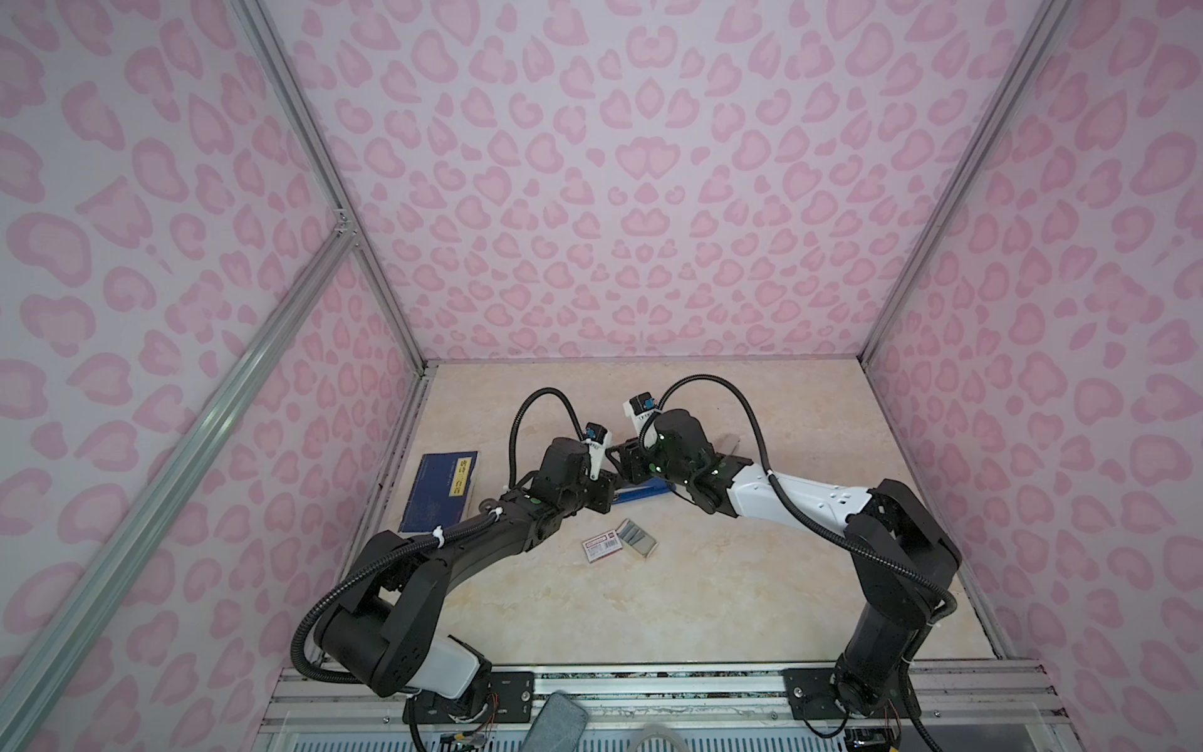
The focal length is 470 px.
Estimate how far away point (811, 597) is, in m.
0.855
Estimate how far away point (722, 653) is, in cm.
79.6
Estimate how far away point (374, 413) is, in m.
1.070
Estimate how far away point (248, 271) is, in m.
0.715
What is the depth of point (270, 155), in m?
0.750
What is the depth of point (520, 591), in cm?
86.0
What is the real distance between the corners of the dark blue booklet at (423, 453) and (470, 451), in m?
0.106
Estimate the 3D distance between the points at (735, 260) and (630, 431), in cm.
45.5
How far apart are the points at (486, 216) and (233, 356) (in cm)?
50.8
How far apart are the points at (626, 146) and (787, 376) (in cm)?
67.8
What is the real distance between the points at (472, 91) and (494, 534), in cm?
73.5
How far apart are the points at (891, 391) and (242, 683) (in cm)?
141.5
